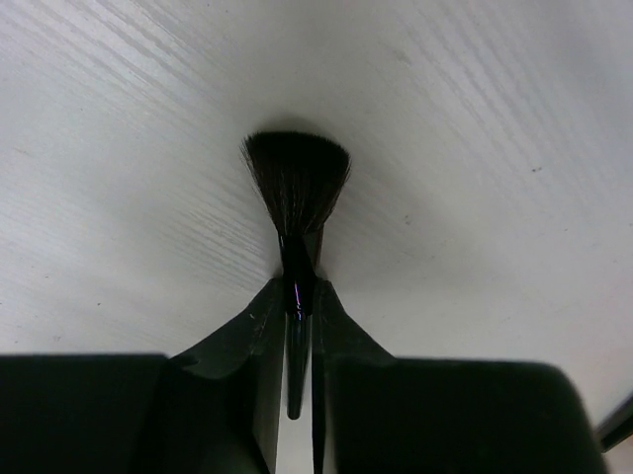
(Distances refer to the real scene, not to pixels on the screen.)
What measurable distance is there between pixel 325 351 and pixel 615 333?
17.1 cm

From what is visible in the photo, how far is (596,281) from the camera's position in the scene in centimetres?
15.2

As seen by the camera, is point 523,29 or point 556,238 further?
point 556,238

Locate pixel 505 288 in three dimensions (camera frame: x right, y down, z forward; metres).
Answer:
(0.077, 0.018, 0.152)

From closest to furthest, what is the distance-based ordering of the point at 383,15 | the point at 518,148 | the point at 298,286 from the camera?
the point at 383,15 < the point at 518,148 < the point at 298,286

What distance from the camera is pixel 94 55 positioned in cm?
8.9

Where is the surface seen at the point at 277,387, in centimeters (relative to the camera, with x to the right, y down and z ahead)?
(-1.0, 4.3, 11.4)

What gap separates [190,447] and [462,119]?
0.098 m

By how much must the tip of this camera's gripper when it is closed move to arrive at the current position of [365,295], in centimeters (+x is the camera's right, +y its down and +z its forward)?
(2.6, 0.4, 0.2)

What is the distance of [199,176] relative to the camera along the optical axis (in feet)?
0.369

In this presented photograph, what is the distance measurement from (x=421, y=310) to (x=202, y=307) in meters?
0.089

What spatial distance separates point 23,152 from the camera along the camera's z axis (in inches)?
4.13

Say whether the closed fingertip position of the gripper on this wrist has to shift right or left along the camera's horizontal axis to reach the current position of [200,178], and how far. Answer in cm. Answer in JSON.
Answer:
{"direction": "left", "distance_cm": 2.7}

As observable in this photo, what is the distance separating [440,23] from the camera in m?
0.087

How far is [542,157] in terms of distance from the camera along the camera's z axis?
11.2 centimetres

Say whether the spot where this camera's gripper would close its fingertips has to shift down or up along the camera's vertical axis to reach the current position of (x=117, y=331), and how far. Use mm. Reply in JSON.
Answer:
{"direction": "down", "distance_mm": 21}

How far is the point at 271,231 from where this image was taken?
0.128m

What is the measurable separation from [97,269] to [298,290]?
0.237ft

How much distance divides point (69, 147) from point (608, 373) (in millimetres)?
264

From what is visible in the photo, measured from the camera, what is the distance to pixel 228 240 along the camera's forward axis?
0.130 m

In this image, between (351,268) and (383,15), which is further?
(351,268)

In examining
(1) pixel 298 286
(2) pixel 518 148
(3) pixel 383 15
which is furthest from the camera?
(1) pixel 298 286

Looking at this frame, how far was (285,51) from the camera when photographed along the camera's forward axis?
90 mm

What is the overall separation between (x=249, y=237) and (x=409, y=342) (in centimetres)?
9.3

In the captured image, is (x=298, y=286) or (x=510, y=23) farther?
(x=298, y=286)

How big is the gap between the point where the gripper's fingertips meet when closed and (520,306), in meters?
0.094

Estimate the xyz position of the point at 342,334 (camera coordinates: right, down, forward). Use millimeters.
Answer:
(7, 21, 91)
